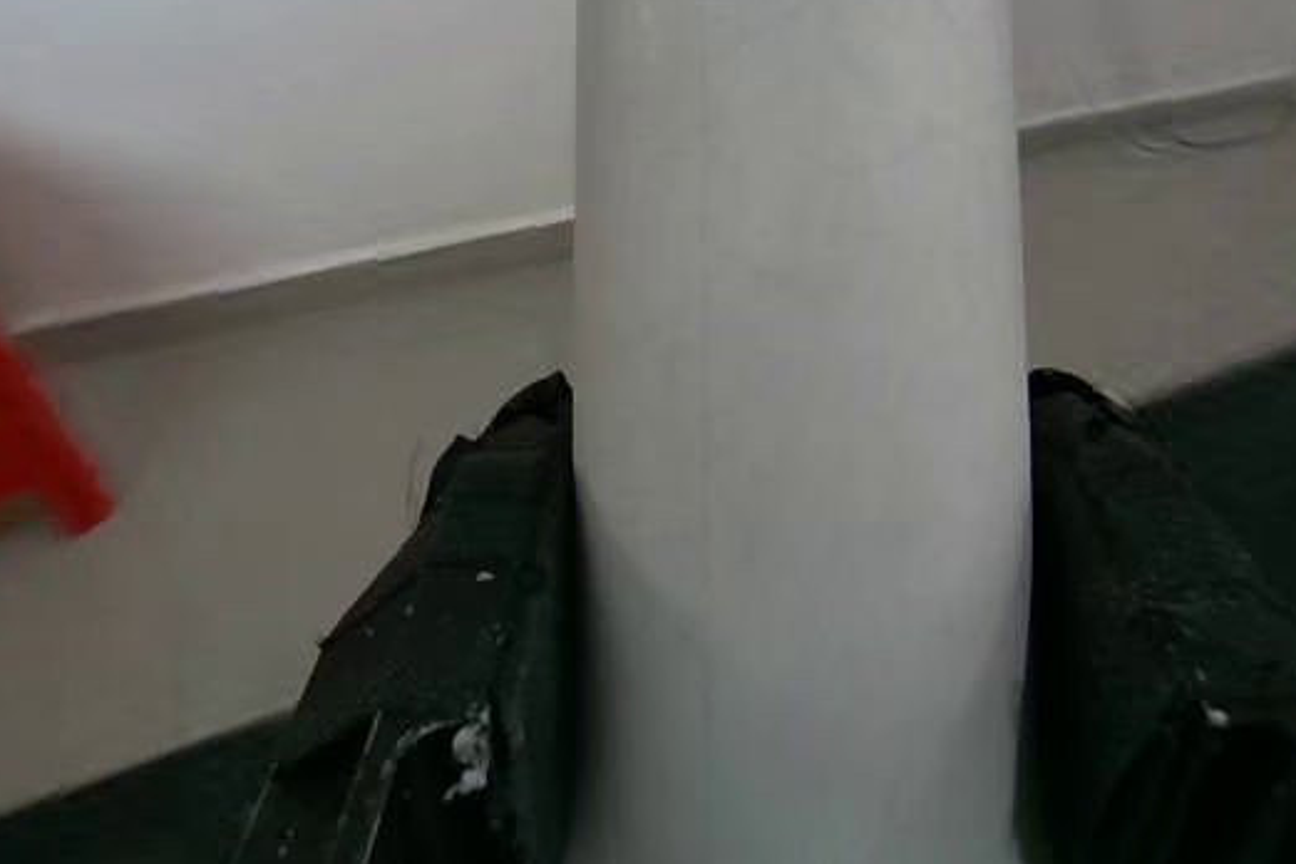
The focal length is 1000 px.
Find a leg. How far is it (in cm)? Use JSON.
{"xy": [795, 296], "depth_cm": 6.8}
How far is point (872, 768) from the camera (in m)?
0.068
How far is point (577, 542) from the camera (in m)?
0.075
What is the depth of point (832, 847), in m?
0.068
